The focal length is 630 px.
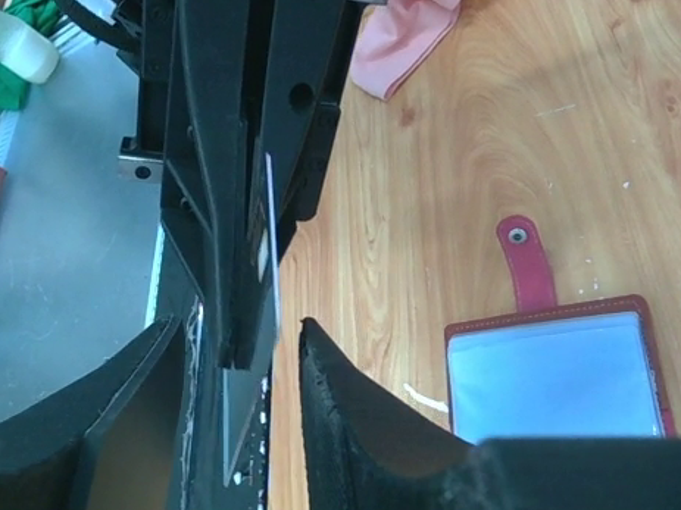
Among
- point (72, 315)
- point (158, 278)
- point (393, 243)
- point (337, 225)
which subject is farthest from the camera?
point (72, 315)

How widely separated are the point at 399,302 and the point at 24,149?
0.63m

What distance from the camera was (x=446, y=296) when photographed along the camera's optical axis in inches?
15.47

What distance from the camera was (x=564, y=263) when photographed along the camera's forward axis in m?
0.36

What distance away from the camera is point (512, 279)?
0.37 meters

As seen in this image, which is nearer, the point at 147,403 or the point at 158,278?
the point at 147,403

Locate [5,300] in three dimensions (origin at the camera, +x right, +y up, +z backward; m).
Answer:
(-0.372, -0.051, -0.662)

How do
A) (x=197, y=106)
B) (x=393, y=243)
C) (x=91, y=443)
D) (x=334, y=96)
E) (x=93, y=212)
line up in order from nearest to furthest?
(x=91, y=443) → (x=197, y=106) → (x=334, y=96) → (x=393, y=243) → (x=93, y=212)

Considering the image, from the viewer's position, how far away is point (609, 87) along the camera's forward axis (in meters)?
0.40

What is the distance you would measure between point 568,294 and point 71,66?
0.74 m

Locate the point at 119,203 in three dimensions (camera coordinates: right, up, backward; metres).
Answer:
(-0.224, 0.052, -0.619)

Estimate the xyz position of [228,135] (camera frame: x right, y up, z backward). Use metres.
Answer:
(-0.034, 0.035, -0.185)

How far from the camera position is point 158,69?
20.2 cm

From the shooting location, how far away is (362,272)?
1.418 feet

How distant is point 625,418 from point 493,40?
0.27m

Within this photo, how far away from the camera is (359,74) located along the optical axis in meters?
0.51

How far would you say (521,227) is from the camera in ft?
1.26

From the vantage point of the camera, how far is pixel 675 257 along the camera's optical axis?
33.6 cm

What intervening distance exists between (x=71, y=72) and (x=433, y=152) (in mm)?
597

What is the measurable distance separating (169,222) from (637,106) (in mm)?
289

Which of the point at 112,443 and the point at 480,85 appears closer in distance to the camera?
the point at 112,443

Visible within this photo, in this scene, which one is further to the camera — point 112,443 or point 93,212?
point 93,212

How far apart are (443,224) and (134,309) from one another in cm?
28.2
